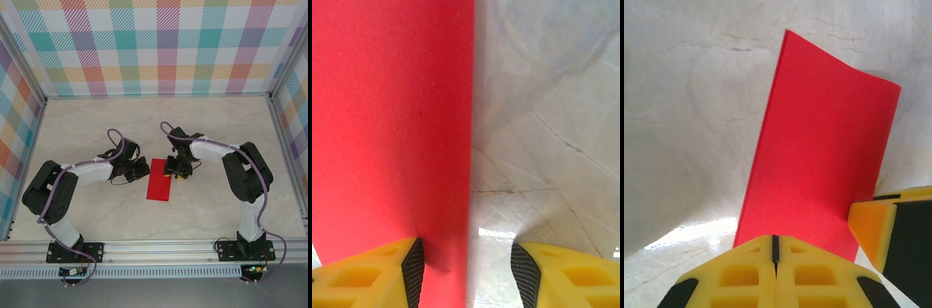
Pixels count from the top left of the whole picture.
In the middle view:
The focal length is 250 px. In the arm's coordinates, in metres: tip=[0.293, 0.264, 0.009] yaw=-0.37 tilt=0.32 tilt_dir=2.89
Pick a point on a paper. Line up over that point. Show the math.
Paper: pixel (367, 115)
Spot straight below the gripper: (471, 248)
Offset right in the image ≈ -0.034 m
Offset up in the image ≈ 0.049 m
Image right, in the arm's axes = (cos(yaw), sin(yaw)) = (cos(-0.37), sin(-0.37)) = (0.932, -0.362)
Image up, in the arm's axes = (-sin(yaw), cos(yaw)) = (0.362, 0.932)
Move = offset right × image right + offset up × image up = -0.034 × (0.932, -0.362) + 0.049 × (0.362, 0.932) = (-0.014, 0.058) m
New position = tip + move = (0.293, 0.264) + (-0.014, 0.058) = (0.279, 0.322) m
Length of the move = √((-0.014)² + 0.058²) = 0.060 m
Lined up to begin with (within 0.02 m)? 0.060 ≥ 0.02, so no
